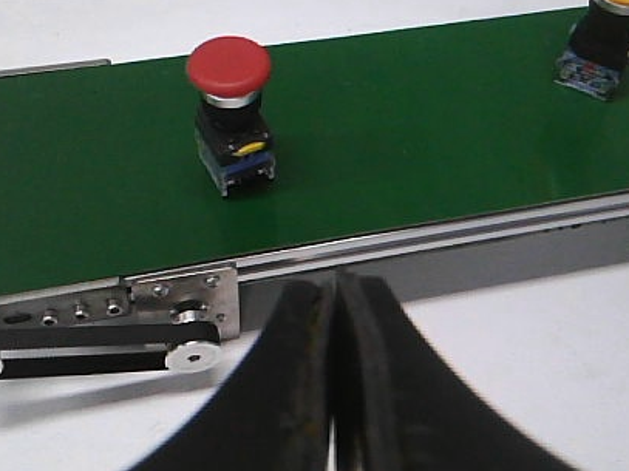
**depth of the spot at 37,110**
Around 0.421m

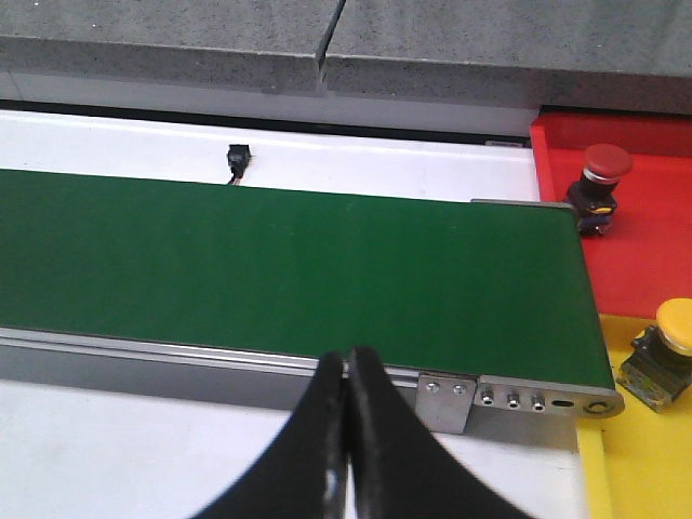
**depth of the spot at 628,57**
Around 0.498m

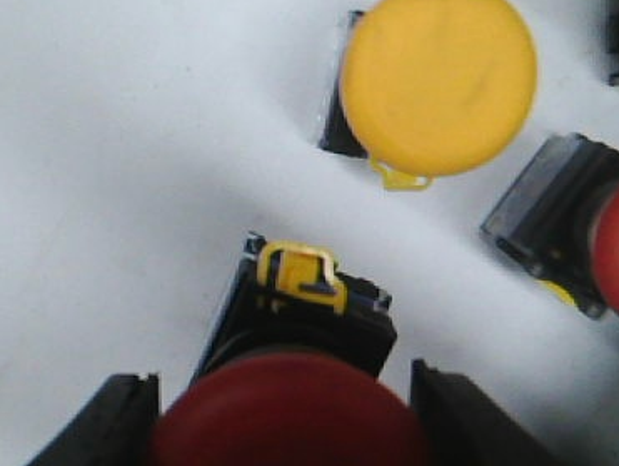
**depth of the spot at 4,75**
Around 0.222m

